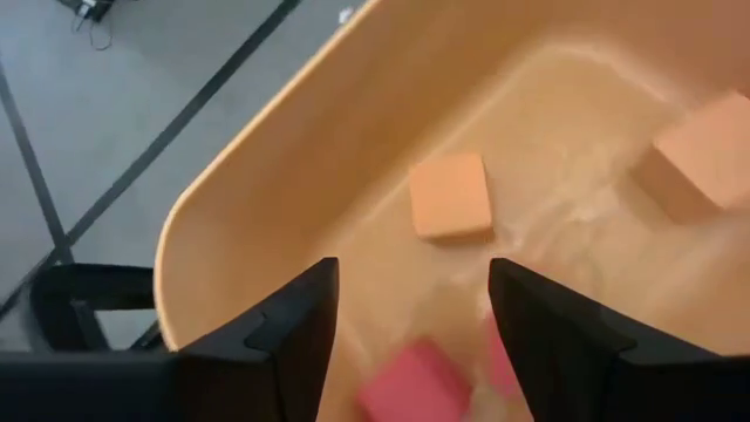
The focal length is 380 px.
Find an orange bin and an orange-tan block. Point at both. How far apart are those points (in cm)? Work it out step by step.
Orange bin: pixel (543, 83), depth ≈ 16.7 cm
Orange-tan block: pixel (691, 171), depth ≈ 11.9 cm
Difference in the image plane ≈ 5.2 cm
Depth difference = 16.7 - 11.9 = 4.8 cm
Total distance = √(difference in the image plane² + depth difference²) = √(5.2² + 4.8²) = 7.1 cm
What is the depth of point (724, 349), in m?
0.13
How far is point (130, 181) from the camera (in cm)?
148.3
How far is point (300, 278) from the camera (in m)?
0.09
